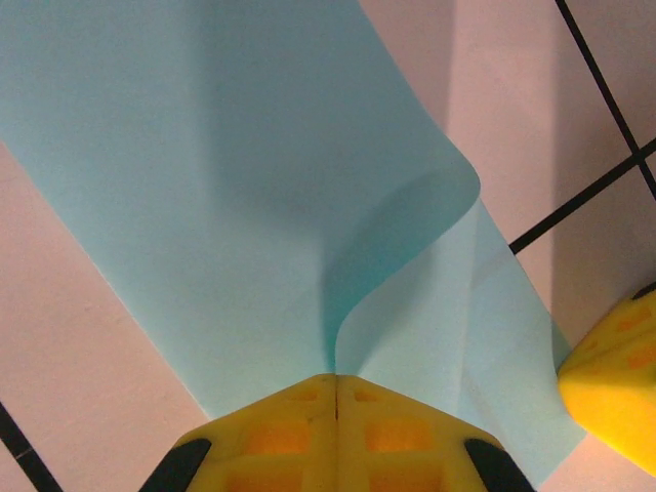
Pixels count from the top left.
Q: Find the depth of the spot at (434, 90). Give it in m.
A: approximately 0.122 m
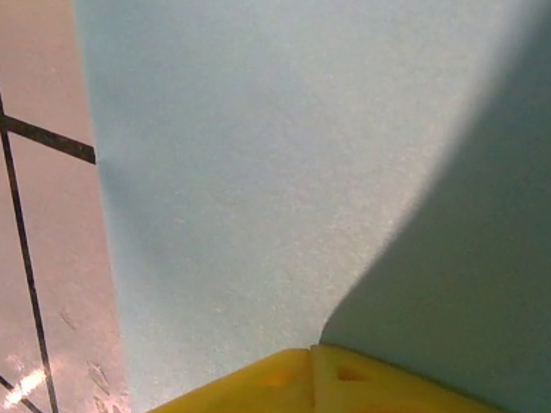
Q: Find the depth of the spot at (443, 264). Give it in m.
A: approximately 0.073 m
